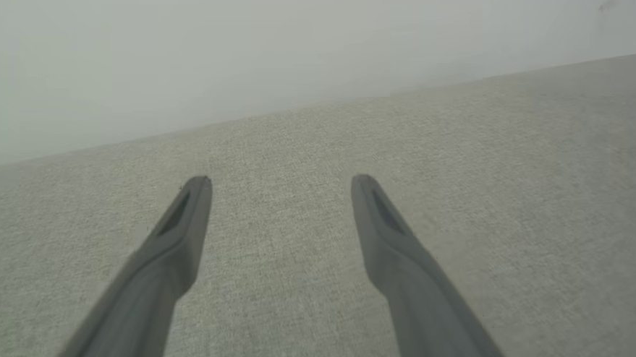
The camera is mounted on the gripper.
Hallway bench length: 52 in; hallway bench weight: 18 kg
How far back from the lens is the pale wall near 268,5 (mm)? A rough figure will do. 467 mm
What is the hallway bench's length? The hallway bench is listed as 52 in long.
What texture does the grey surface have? It has a fine, speckled texture, a bit like carpet.
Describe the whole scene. Two grey gripper fingers extend up from the bottom of the view, spread apart with nothing between them. Beyond them is an empty grey surface with a fine speckled look. A plain pale wall fills the top of the view, meeting the surface along a slanted line.
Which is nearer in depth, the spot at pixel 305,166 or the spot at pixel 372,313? the spot at pixel 372,313
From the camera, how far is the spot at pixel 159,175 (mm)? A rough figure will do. 266 mm
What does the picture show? Two grey gripper fingers reach over a bare, speckled grey surface with a pale wall behind it.
